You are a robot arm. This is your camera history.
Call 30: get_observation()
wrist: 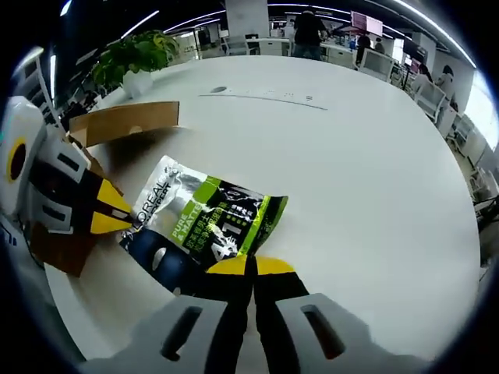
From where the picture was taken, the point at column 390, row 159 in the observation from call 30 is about 6.8 in away.
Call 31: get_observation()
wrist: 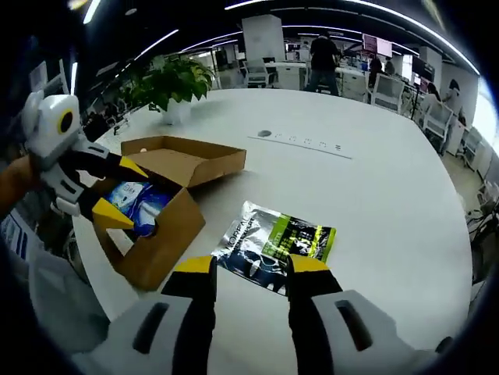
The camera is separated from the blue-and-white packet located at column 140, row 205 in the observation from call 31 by 9.8 in.
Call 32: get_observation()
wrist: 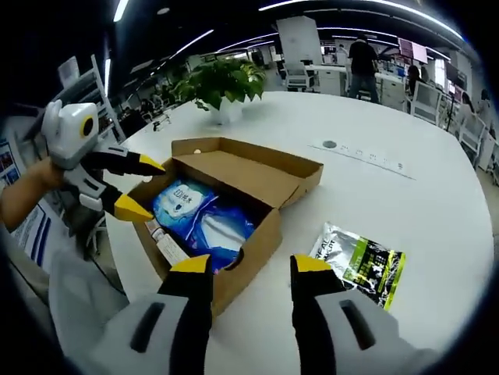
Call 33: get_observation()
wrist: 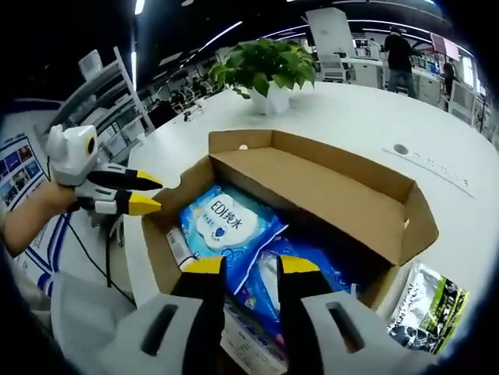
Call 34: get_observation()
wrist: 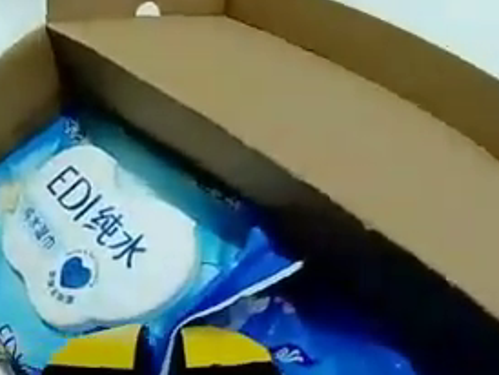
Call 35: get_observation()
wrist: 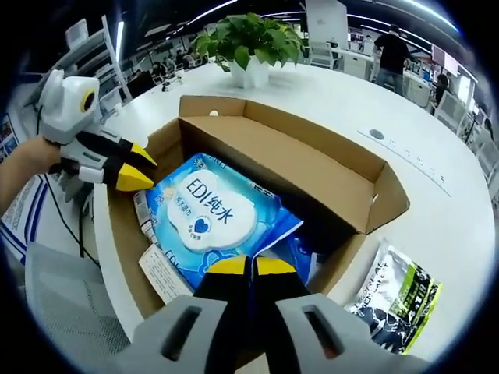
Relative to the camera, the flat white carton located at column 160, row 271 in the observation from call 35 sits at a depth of 4.4 in.
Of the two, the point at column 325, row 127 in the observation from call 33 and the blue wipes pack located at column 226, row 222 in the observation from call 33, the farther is the point at column 325, row 127 in the observation from call 33.
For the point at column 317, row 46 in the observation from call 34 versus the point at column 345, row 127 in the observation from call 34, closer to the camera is the point at column 345, row 127 in the observation from call 34.
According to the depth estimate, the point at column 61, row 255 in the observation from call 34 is 5.8 in from the camera.
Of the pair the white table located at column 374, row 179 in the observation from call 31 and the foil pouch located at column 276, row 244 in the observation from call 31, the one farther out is the white table.
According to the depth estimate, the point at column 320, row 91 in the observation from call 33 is 25.4 in from the camera.
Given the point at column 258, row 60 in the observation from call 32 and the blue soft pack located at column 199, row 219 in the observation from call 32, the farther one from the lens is the point at column 258, row 60 in the observation from call 32.
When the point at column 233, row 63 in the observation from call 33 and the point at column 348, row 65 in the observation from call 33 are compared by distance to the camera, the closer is the point at column 233, row 63 in the observation from call 33.
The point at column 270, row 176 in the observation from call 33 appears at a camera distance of 7.9 in.
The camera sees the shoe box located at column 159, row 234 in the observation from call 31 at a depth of 7.3 in.
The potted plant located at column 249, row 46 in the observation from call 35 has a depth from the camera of 14.5 in.
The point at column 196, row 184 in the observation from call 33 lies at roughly 10.8 in from the camera.
